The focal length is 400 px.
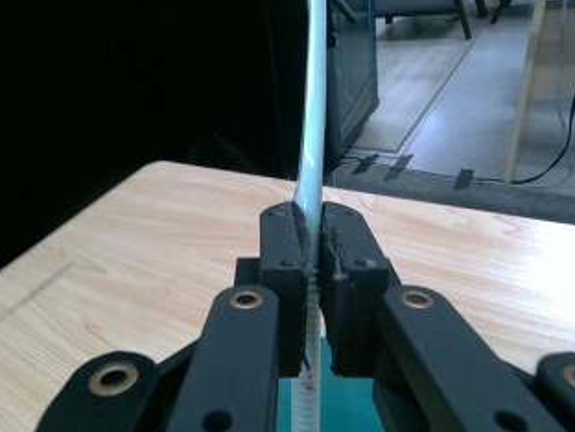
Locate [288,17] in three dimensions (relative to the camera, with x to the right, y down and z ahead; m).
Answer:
(0.002, -0.618, 1.245)

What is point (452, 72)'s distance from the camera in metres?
2.380

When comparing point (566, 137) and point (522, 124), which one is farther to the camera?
point (566, 137)

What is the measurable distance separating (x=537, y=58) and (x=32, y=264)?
1.357 m

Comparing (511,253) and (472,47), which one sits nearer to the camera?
(511,253)

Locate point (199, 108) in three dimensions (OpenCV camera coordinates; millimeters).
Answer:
(-291, -359, 1323)

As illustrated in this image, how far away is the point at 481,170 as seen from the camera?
5.118 feet

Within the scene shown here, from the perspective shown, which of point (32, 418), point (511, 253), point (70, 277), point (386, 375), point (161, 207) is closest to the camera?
point (386, 375)

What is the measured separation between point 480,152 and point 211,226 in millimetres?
1539

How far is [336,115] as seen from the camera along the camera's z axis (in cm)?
161.0

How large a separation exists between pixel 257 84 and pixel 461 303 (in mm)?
1194

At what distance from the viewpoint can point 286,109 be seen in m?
1.412

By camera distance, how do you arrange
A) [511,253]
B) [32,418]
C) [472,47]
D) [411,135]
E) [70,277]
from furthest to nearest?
[472,47]
[411,135]
[70,277]
[511,253]
[32,418]

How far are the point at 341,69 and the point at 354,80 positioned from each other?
190mm

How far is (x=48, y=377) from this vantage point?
30.0 cm

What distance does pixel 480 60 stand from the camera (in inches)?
96.97

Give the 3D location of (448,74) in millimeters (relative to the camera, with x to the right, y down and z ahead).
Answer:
(940, -824, 2357)

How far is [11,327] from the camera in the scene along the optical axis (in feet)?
1.148

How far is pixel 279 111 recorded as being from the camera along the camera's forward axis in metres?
1.405

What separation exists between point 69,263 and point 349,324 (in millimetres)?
414

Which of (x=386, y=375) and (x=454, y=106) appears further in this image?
(x=454, y=106)

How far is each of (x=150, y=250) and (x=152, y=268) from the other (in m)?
0.030

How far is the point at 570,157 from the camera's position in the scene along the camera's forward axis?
1536 millimetres
